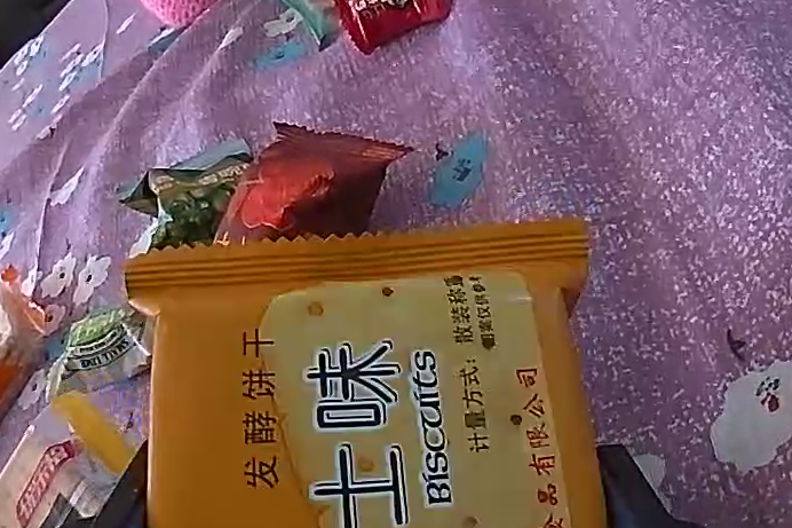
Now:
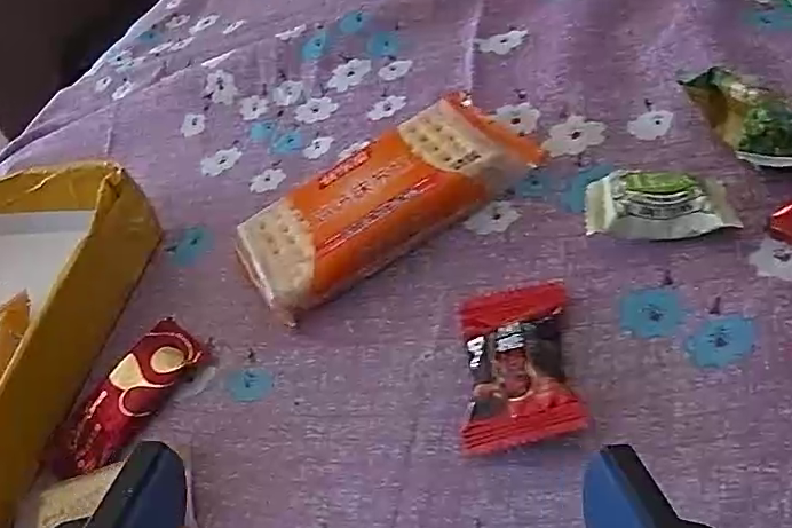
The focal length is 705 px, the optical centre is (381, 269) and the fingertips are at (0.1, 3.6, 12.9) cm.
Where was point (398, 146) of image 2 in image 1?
out of view
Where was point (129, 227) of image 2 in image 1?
out of view
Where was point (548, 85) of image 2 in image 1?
[82, 227]
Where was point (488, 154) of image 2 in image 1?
[7, 333]
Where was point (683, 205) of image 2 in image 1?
[119, 344]
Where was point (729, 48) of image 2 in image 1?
[219, 117]
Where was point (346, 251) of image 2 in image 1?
out of view
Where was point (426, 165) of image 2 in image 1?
out of view
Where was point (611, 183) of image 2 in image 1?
[68, 340]
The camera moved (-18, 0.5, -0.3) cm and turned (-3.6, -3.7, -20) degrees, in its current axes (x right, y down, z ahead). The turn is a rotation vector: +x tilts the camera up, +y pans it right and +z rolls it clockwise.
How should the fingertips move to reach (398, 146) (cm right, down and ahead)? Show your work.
In image 1: out of view, so can't triangulate
Depth ≈ 30.2 cm
Right of the camera = (x − centre x) × depth / focal length = (398 − 381) × 30.2 / 705 = 0.7 cm
Down from the camera = (y − centre y) × depth / focal length = (146 − 269) × 30.2 / 705 = -5.3 cm
Offset = (right, down, depth) − fingertips = (0.7, -5.3, 30.2) − (0.1, 3.6, 12.9) = (0.6, -8.9, 17.3) cm
Between the fingers? no
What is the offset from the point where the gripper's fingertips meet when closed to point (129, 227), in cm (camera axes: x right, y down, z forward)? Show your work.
In image 1: out of view, so can't triangulate
Depth ≈ 33.8 cm
Right of the camera ≈ -12.6 cm
Down from the camera ≈ -2.1 cm
Offset = (right, down, depth) − fingertips = (-12.6, -2.1, 33.8) − (0.1, 3.6, 12.9) = (-12.7, -5.7, 20.9) cm
Between the fingers? no
